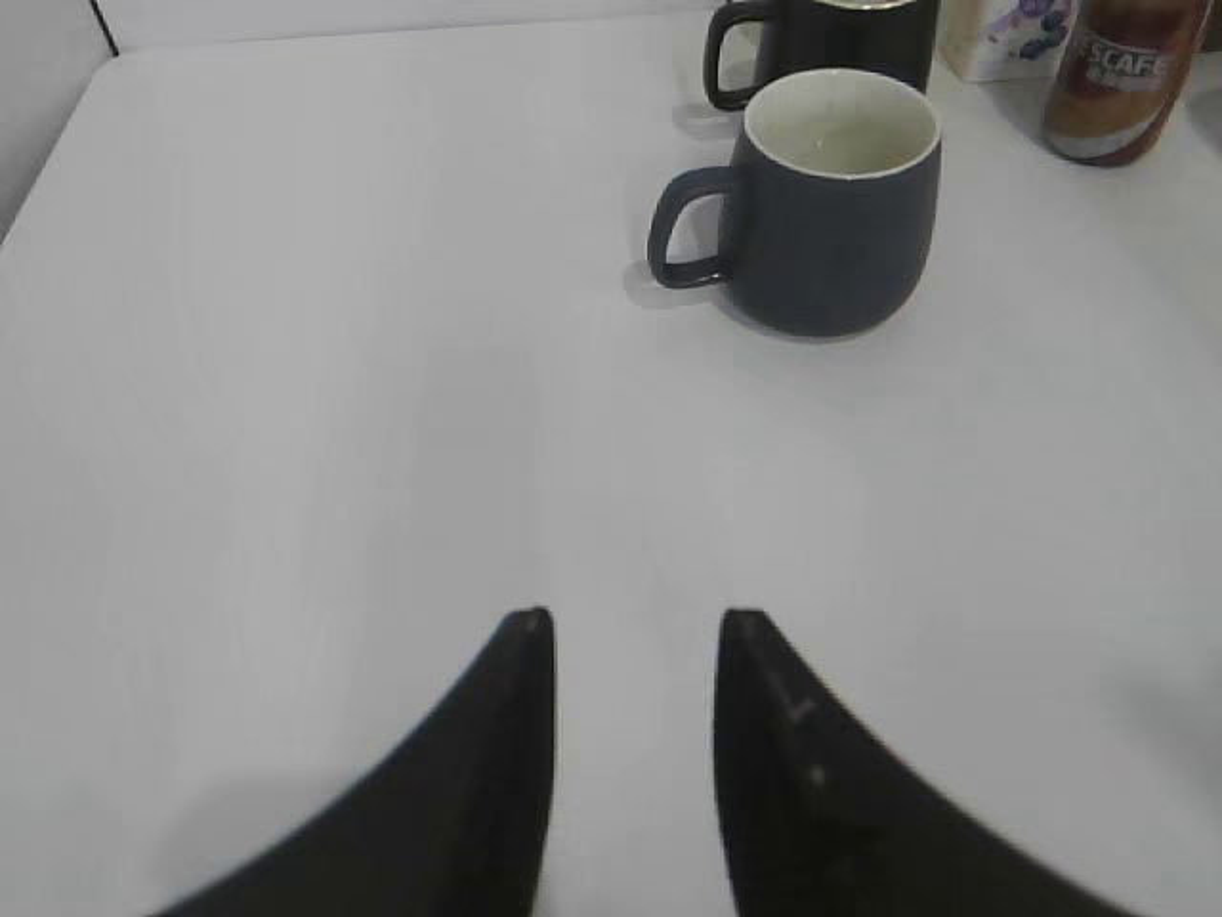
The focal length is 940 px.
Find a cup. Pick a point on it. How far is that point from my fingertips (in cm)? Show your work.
Where the fingertips would meet: pixel (632, 704), depth: about 12.0 cm
Cup: pixel (829, 180), depth: about 35.4 cm
Ahead = object depth - fingertip depth = 35.4 - 12.0 = 23.4 cm
Right of the fingertips: about 7.9 cm
Down from the fingertips: about -12.8 cm
Total distance = sqrt(ahead^2 + right^2 + down^2) = sqrt(23.4^2 + 7.9^2 + (-12.8)^2) = 27.8 cm
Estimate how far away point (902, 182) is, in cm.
35.2
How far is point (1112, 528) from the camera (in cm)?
33.6
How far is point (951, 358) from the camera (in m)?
0.40
